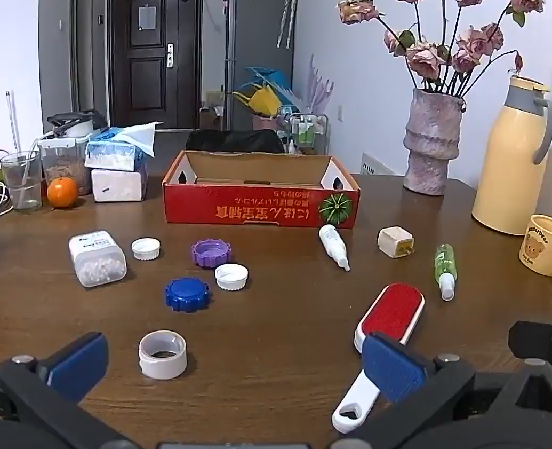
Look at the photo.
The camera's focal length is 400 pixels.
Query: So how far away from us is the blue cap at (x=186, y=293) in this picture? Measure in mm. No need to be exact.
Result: Looking through the camera, the blue cap at (x=186, y=293) is about 452 millimeters away.
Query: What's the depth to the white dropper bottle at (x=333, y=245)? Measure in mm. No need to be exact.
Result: From the lens, the white dropper bottle at (x=333, y=245) is about 579 millimeters away.
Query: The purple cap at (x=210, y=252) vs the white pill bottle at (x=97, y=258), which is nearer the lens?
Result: Between the purple cap at (x=210, y=252) and the white pill bottle at (x=97, y=258), the lens is nearest to the white pill bottle.
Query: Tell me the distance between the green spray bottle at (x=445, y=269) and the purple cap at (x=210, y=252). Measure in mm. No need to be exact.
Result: The green spray bottle at (x=445, y=269) and the purple cap at (x=210, y=252) are 335 millimeters apart.
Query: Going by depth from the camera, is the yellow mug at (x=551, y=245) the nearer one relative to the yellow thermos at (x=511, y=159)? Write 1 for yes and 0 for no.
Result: 1
